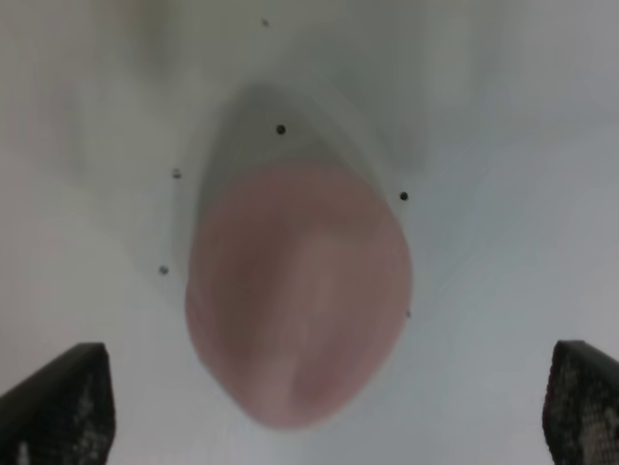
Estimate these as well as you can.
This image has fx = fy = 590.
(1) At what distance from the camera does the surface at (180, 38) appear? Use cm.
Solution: 16.8 cm
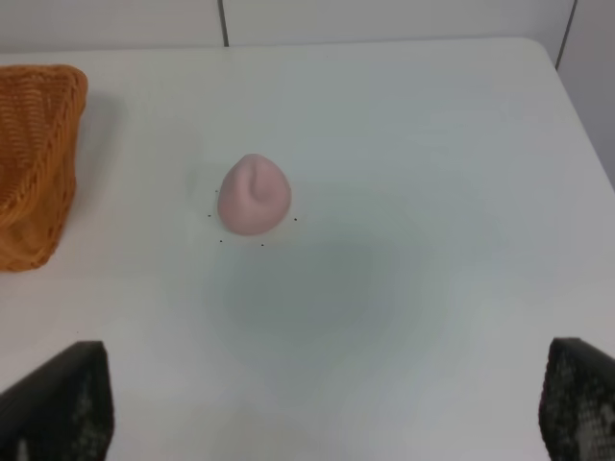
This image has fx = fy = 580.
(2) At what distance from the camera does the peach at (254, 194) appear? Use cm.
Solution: 47.9 cm
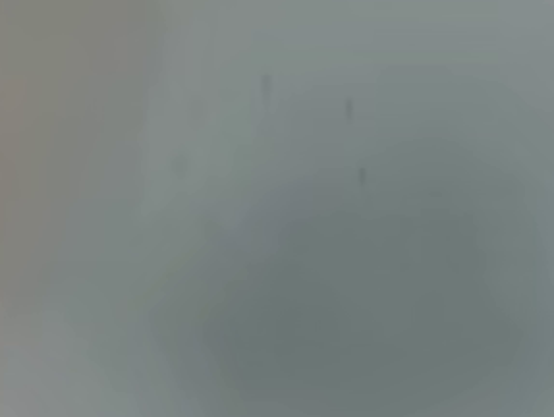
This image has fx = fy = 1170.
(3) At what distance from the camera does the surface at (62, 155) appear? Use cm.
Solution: 50.5 cm
